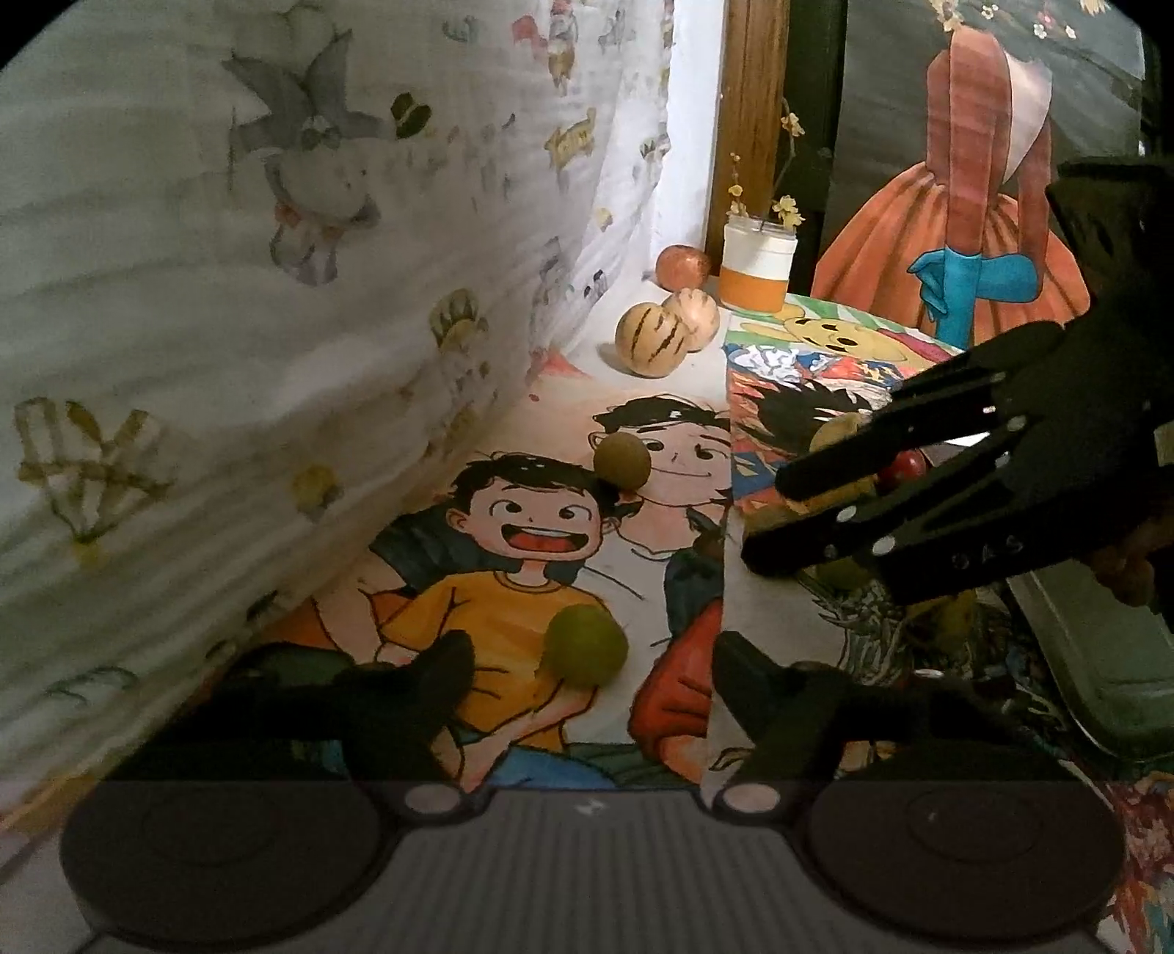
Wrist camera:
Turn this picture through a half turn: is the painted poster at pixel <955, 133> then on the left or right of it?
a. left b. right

a. left

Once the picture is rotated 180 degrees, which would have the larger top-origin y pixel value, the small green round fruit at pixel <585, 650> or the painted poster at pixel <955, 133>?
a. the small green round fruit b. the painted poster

b. the painted poster

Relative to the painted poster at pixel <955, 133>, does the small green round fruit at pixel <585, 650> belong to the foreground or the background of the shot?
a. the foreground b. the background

a. the foreground

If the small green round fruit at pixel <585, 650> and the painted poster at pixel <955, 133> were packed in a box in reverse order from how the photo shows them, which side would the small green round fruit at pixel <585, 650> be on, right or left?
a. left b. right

b. right

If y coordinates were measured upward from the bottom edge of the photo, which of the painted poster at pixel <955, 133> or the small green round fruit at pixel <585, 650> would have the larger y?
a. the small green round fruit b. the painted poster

b. the painted poster

